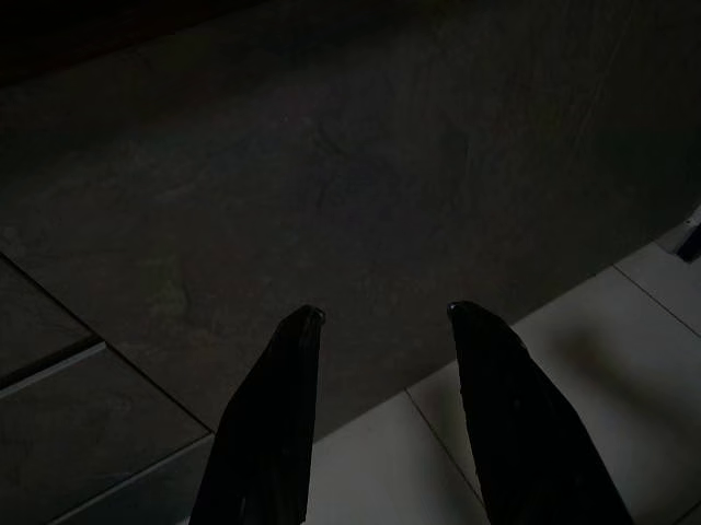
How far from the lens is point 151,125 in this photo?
0.234 m

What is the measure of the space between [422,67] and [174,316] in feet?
0.840

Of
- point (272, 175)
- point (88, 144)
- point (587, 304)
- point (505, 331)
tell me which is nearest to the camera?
point (505, 331)

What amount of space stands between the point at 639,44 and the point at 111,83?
1.469 ft

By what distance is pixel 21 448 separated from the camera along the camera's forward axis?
1.164 feet

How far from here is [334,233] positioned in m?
0.374

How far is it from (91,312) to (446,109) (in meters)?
0.291

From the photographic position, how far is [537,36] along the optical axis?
13.28 inches

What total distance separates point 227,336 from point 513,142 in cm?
31.6

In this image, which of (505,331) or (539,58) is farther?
(539,58)

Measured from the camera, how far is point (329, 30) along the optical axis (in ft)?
0.815

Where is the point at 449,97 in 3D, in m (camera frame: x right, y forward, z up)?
(0.073, 0.334, 0.121)

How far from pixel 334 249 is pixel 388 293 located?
4.96 inches

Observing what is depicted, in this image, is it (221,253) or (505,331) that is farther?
(221,253)

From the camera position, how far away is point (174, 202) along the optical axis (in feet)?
0.899

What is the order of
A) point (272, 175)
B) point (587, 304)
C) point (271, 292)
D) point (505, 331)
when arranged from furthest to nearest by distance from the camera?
point (587, 304), point (271, 292), point (272, 175), point (505, 331)

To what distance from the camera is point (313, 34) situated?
24.6 cm

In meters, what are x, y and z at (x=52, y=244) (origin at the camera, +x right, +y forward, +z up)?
(-0.169, 0.250, 0.009)

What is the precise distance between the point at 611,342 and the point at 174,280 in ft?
2.756

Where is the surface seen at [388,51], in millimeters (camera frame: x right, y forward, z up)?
(22, 278, 130)

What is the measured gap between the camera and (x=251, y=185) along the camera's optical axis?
11.63 inches

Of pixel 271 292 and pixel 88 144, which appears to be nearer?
pixel 88 144

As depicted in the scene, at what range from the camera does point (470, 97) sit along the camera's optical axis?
0.345m
